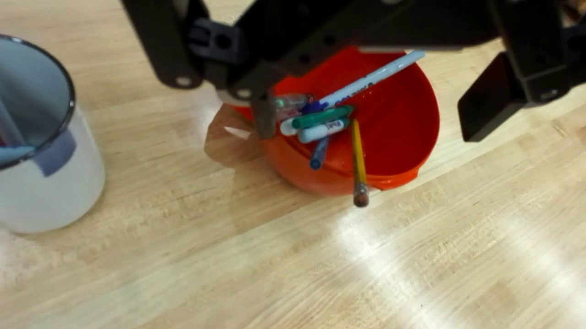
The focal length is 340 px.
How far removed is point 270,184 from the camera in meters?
0.294

